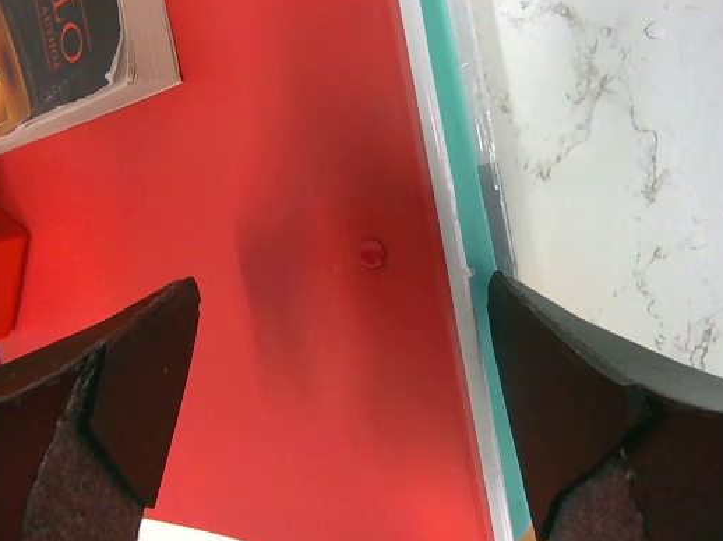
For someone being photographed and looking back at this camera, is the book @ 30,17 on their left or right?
Right.
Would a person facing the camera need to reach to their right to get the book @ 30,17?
Yes.
